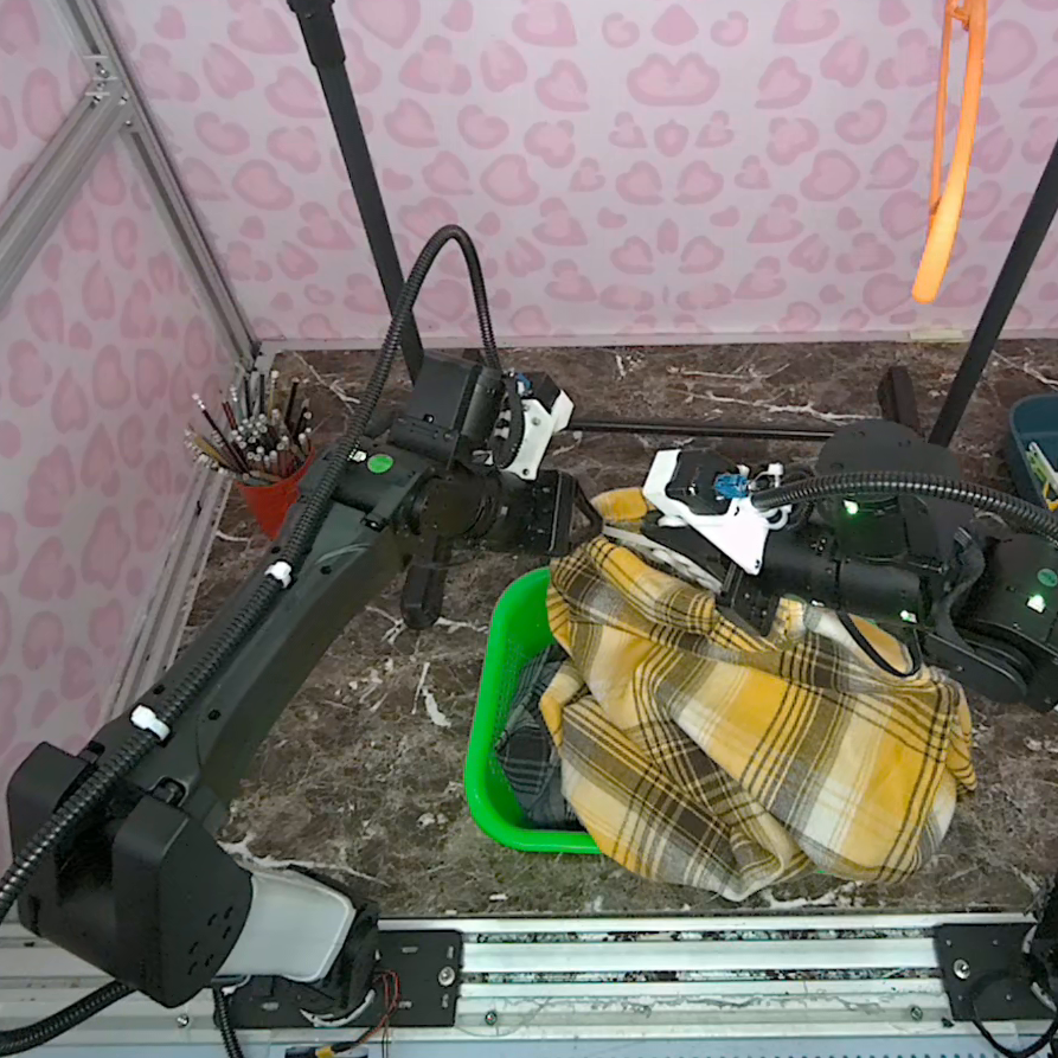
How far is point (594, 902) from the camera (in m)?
0.794
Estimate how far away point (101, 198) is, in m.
0.957
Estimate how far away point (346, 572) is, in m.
0.505
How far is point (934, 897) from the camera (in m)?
0.795
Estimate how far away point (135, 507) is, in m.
1.022
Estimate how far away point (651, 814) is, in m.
0.712
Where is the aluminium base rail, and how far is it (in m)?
(532, 983), 0.765 m
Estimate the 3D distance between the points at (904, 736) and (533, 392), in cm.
38.2
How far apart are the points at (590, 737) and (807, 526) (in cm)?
33.2
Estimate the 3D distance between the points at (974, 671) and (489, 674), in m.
0.488
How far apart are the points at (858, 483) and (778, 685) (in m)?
0.313
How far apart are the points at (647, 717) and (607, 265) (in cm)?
64.0
